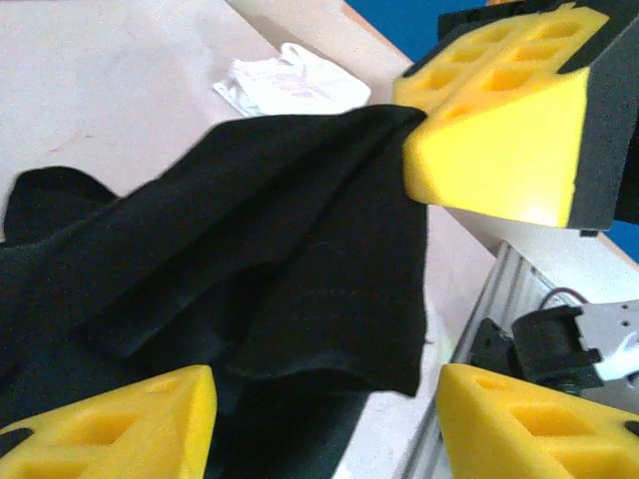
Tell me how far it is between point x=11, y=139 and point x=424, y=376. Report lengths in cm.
50.5 centimetres

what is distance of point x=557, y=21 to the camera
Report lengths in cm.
9.7 centimetres

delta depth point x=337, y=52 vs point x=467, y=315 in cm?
15.1 centimetres

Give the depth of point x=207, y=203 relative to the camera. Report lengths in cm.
8.5 centimetres

